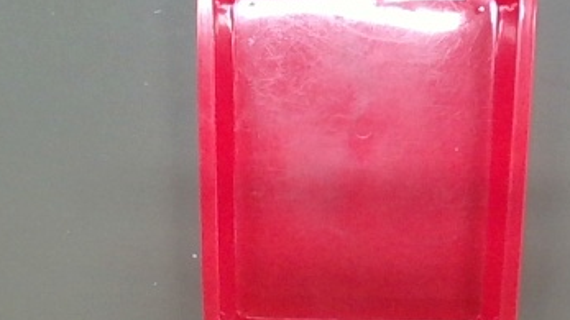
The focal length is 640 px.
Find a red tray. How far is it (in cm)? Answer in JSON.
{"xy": [365, 79], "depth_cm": 53.1}
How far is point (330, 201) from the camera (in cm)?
54.9
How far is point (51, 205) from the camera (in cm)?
55.8
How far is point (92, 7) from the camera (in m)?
0.529
